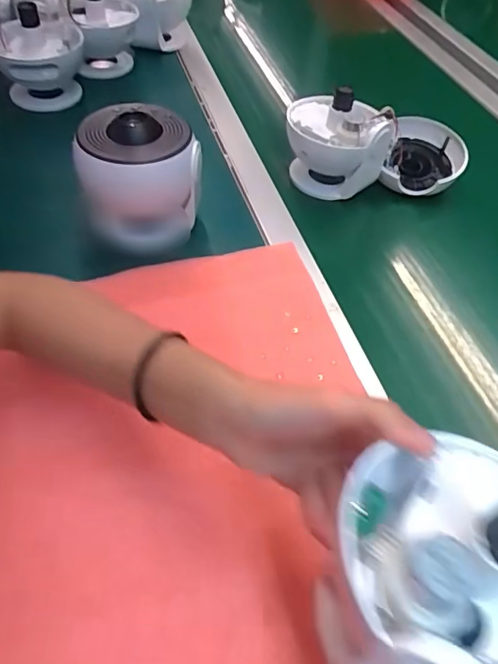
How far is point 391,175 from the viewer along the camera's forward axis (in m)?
0.600

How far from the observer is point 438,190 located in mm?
611

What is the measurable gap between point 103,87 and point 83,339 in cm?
59.9

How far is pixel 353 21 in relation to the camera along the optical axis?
1.134 metres

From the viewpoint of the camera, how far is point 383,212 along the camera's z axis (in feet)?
2.072

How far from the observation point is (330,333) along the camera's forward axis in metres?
0.454

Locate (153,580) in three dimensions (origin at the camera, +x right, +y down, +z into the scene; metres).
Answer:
(-0.060, 0.156, 0.329)

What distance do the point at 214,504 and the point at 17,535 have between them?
12.8cm

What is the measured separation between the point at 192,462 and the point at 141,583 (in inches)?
3.35

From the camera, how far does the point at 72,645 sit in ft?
0.991

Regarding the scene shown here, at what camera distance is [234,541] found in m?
0.346

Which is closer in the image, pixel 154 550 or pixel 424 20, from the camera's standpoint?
pixel 154 550

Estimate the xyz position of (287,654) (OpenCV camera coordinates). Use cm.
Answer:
(2.2, 18.6, 30.3)

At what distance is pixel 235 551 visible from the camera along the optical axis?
1.121 feet

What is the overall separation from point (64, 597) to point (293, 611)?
138 mm

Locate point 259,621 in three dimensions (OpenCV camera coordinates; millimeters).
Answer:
(6, 173, 314)

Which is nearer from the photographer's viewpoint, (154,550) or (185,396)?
(185,396)

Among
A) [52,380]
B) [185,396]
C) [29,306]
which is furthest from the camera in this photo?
[52,380]

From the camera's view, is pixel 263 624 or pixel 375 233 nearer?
pixel 263 624

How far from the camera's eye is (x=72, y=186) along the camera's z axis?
1.872 feet

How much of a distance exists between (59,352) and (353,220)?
42.5 centimetres

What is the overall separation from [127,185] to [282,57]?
1.085m

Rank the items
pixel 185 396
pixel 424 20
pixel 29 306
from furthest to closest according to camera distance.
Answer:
1. pixel 424 20
2. pixel 29 306
3. pixel 185 396
